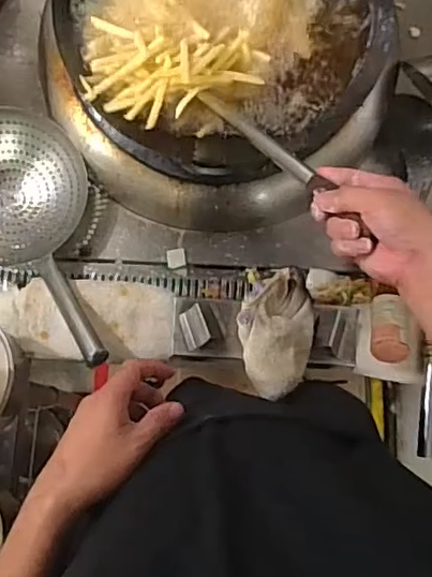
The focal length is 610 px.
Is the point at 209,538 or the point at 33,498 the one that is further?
the point at 33,498

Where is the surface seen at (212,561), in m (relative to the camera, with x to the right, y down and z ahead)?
(-0.002, 0.144, 0.321)

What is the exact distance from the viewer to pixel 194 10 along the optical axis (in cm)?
84.1

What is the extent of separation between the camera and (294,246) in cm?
95.5

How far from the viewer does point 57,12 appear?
0.782 m

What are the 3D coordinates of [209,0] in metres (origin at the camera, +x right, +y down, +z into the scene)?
(-0.010, -0.398, 0.846)

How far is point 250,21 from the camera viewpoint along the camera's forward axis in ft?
2.752

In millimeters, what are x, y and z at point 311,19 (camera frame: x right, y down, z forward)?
(129, -366, 842)

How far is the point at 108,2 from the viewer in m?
0.816

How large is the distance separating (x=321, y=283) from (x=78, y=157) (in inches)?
16.26

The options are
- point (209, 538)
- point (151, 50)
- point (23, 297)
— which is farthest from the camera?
point (23, 297)

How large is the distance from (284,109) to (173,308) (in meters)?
0.306

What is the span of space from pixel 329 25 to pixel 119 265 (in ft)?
1.486

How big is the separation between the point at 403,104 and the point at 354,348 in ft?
1.409

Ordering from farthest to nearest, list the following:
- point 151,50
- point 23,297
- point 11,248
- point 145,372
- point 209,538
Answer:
point 11,248 > point 23,297 > point 151,50 > point 145,372 > point 209,538

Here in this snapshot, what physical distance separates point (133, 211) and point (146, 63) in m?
0.243

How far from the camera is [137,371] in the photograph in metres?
0.544

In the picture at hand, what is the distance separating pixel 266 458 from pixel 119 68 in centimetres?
54.1

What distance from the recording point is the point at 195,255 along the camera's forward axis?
0.947 meters

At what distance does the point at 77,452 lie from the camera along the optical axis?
0.488 meters

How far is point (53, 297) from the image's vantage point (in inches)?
32.84

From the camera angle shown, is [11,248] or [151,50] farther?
[11,248]

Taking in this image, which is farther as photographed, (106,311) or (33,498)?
(106,311)
